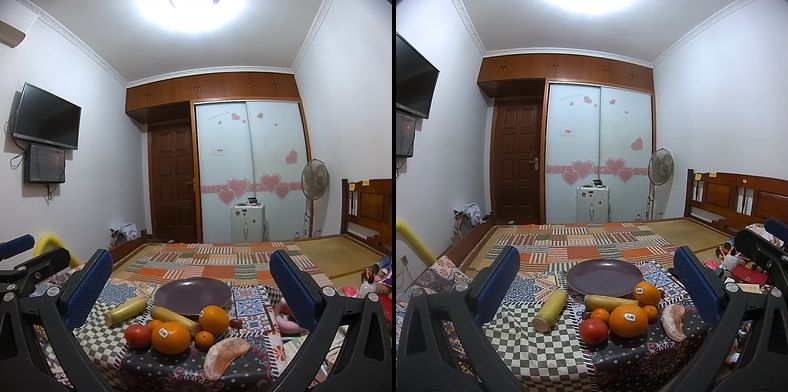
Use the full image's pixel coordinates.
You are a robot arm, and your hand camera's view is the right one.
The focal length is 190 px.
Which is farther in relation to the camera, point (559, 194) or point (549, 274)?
point (559, 194)

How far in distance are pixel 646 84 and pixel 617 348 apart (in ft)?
9.662

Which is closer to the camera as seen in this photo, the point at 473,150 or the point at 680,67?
the point at 680,67

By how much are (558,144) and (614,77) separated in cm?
126.5

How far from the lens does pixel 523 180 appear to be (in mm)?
2801

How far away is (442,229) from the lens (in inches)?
53.35

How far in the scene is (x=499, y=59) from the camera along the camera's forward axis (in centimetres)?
184.2

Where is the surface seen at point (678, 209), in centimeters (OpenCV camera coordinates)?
(101.8, 16.7, 202.1)

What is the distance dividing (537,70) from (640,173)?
2.037 metres

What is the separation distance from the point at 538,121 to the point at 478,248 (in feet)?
7.579

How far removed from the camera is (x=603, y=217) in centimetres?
208.1

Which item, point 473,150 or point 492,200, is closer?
point 473,150

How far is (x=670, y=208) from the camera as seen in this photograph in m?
2.208

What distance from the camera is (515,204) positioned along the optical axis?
2830mm

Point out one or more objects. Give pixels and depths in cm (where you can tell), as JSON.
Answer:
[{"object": "banana", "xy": [607, 303], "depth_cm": 32.0}, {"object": "peeled pomelo wedge", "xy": [672, 321], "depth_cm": 25.8}, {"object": "purple plate", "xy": [604, 276], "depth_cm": 46.7}, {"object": "fan", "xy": [661, 169], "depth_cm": 198.7}, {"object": "small cloth-covered table", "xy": [543, 356]}, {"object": "patchwork cover", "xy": [590, 241], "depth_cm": 121.3}]

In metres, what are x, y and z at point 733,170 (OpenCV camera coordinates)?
(1.174, -0.211, 1.206)

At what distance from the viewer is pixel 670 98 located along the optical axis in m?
2.014

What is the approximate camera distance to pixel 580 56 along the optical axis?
6.815 ft
